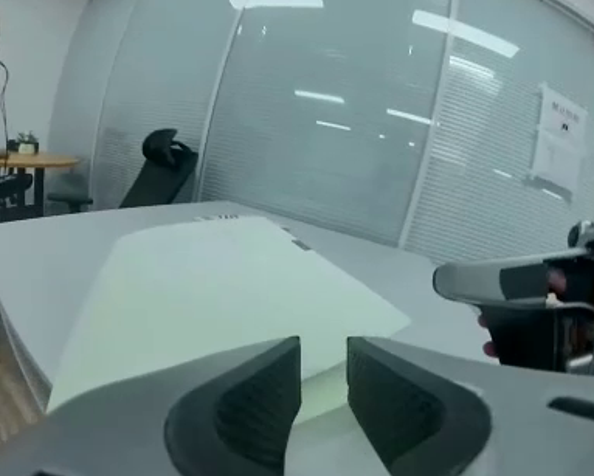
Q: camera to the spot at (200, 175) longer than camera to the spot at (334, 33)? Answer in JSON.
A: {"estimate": true}
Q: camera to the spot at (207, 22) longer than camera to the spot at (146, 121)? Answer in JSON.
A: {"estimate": false}
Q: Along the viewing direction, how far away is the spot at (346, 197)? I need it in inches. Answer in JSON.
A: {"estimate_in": 40.2}
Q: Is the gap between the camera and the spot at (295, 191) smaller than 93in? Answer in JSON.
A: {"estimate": true}
